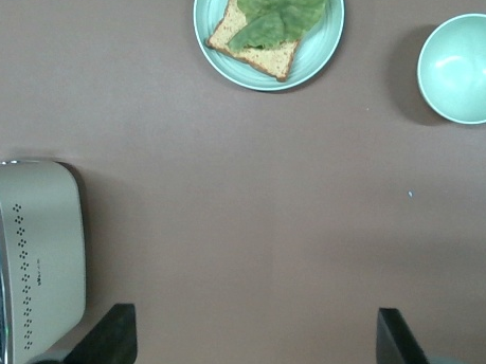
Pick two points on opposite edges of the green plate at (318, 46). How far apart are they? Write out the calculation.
Physical size: about 19.9 cm
Edges: (194, 13), (343, 13)
Apparent size = 343 - 194 = 149 px
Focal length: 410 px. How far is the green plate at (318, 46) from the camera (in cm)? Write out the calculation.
Distance from the camera = focal length * physical size / apparent size = 410 * 19.9 / 149 = 54.8 cm
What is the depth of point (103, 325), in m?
0.130
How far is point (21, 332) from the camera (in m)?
0.453
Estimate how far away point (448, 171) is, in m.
0.573
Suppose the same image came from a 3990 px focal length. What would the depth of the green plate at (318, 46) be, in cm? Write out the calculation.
Distance from the camera = focal length * physical size / apparent size = 3990 * 19.9 / 149 = 532.9 cm
